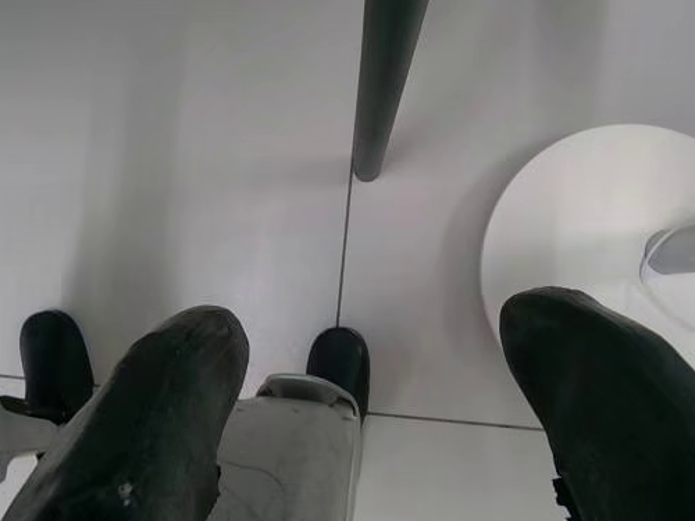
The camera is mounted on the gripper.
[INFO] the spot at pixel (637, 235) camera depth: 58.3 centimeters
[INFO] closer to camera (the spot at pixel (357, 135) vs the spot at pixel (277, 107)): The spot at pixel (357, 135)
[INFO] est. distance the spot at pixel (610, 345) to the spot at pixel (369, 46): 25.0 centimeters
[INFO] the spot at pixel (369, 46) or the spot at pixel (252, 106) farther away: The spot at pixel (252, 106)
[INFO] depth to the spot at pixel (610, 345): 7.6 centimeters
